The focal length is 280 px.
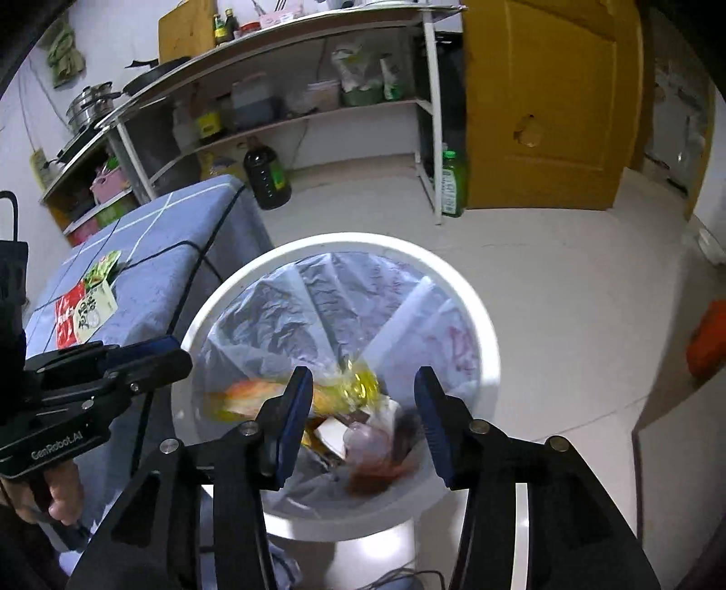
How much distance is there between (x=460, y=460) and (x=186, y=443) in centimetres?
17.7

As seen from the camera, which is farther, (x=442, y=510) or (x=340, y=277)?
(x=442, y=510)

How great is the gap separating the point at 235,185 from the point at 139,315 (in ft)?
0.888

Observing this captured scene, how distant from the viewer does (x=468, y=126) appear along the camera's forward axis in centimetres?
69.8

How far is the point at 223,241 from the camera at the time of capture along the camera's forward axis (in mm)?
325

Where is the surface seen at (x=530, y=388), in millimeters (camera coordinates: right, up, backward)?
(368, -182, -511)

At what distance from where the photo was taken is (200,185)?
387 mm

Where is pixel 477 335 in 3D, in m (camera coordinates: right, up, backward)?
(0.075, -0.020, -0.170)

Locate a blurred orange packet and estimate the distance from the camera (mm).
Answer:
(377, 468), 231 mm

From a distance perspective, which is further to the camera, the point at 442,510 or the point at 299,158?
the point at 299,158

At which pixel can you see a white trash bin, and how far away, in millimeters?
(481, 327), 172 millimeters

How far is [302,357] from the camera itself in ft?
1.075

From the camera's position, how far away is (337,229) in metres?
0.971

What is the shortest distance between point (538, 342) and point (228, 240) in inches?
26.59

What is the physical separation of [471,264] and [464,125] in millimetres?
492

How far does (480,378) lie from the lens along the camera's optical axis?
153 mm

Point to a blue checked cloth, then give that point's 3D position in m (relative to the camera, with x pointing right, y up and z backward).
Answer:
(173, 245), at (-0.223, 0.070, -0.271)

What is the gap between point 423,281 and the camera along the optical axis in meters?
0.223

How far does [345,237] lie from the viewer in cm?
25.1

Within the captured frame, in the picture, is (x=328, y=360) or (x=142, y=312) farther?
(x=328, y=360)

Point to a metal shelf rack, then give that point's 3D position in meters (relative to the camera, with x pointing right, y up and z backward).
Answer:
(318, 114), at (-0.155, 0.679, -0.818)
